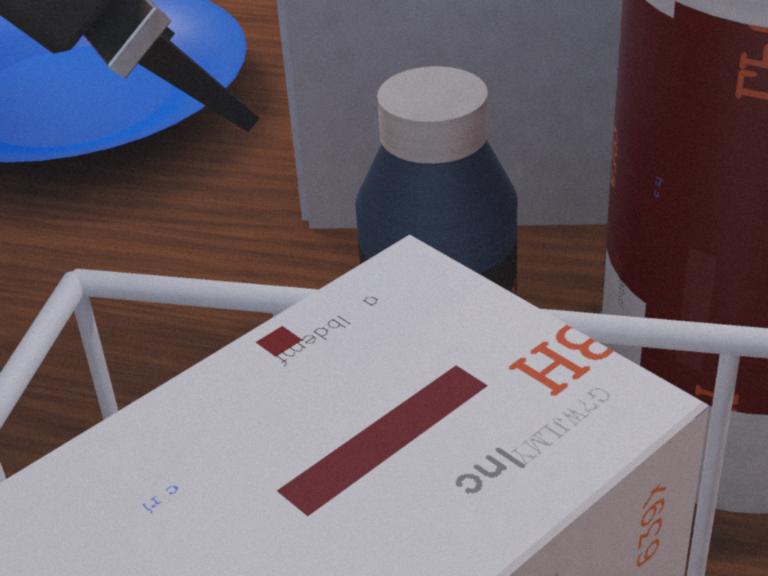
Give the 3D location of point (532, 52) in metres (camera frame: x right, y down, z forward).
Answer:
(0.052, -0.083, 0.440)

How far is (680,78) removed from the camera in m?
0.296

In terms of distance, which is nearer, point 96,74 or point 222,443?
point 222,443

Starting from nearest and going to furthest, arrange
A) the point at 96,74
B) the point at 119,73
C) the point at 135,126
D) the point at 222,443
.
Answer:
the point at 222,443 < the point at 119,73 < the point at 135,126 < the point at 96,74

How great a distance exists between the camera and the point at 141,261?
48.1 centimetres

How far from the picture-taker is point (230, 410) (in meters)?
0.192

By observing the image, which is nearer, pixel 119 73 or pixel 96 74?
pixel 119 73

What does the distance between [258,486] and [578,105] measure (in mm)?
302

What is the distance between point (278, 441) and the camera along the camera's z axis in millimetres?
186

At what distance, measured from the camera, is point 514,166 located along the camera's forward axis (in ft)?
1.540

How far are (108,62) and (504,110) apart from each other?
7.03 inches

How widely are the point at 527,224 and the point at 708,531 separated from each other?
22.2 centimetres

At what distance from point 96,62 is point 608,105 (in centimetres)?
27.1

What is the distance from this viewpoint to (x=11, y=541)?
174 mm

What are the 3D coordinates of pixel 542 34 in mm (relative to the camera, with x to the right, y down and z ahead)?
(55, -88, 435)

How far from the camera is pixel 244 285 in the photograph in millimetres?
265

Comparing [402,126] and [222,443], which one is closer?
[222,443]

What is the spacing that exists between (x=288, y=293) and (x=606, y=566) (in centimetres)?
10.0

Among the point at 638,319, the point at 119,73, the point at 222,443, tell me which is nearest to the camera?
the point at 222,443

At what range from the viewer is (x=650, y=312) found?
343 mm

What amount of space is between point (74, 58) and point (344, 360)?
0.450m

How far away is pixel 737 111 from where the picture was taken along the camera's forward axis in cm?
29.0

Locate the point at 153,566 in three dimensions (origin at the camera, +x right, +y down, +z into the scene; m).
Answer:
(-0.031, 0.038, 0.169)
